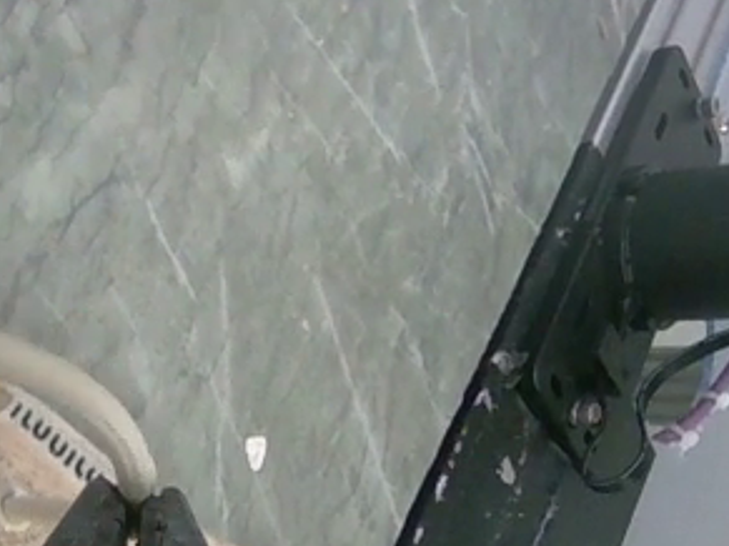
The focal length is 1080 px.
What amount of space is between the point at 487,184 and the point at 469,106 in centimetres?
2.9

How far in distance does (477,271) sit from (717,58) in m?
0.242

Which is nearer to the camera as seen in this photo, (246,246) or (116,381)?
(116,381)

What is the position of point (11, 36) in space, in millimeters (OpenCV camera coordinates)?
(-85, -57, 257)

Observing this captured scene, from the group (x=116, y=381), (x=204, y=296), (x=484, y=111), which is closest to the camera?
(x=116, y=381)

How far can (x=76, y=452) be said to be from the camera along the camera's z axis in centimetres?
19.2

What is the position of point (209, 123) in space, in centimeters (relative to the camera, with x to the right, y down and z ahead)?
(-4.4, -4.2, 30.7)

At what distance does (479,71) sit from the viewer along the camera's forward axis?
16.42 inches

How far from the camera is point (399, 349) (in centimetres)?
36.9

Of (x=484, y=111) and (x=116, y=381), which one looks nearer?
(x=116, y=381)

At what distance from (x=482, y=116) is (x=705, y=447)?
0.230 meters

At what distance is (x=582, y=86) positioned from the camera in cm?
47.8

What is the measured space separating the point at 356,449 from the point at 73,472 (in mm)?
168

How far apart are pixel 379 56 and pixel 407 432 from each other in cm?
12.5

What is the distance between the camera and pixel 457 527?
0.389m

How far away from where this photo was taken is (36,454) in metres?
0.186

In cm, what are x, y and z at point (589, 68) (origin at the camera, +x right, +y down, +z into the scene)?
(9.1, -8.4, 48.4)

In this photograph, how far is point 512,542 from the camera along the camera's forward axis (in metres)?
0.415

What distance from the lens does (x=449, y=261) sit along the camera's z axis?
0.395 m

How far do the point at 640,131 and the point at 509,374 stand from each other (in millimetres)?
139

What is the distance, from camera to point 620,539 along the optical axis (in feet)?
1.567

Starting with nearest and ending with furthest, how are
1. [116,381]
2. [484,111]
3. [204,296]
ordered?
[116,381] < [204,296] < [484,111]
